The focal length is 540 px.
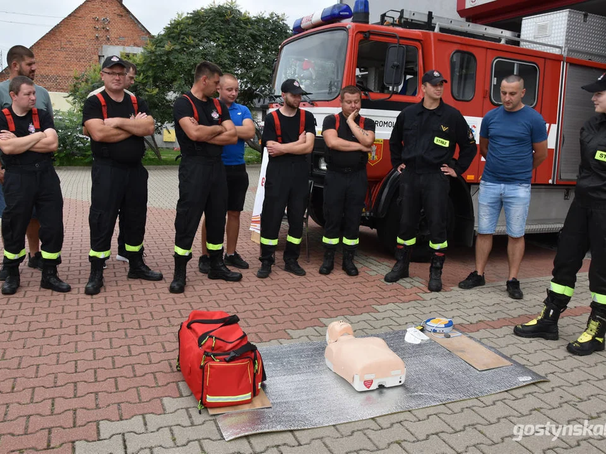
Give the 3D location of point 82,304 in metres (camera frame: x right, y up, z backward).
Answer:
(-1.94, -0.68, -4.72)

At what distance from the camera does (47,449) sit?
2677mm

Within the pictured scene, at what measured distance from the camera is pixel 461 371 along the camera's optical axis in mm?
3672

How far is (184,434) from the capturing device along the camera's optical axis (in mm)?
2850

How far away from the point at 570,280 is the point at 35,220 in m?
5.10

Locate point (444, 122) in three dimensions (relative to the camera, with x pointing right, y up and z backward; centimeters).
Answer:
(141, 104, -540)

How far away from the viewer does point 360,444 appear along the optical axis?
2812 mm

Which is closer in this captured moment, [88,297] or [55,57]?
[88,297]

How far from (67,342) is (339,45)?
4.10 m

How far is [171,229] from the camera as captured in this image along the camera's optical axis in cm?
833

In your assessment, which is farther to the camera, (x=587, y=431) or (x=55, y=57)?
(x=55, y=57)

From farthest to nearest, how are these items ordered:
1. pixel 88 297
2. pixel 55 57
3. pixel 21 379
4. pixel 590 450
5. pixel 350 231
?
pixel 55 57 → pixel 350 231 → pixel 88 297 → pixel 21 379 → pixel 590 450

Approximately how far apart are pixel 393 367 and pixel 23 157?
3.68m

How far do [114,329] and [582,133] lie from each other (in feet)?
13.0

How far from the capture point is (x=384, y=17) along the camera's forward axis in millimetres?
6306

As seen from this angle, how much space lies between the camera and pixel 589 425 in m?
3.08

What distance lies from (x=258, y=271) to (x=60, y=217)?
2036 millimetres

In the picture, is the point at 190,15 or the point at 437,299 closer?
the point at 437,299

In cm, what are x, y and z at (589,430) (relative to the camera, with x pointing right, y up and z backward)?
(160, -114, -302)

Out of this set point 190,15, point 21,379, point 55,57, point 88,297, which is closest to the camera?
point 21,379

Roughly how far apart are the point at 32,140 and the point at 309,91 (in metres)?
3.09

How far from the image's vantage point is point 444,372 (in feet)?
12.0

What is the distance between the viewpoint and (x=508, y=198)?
5409 millimetres
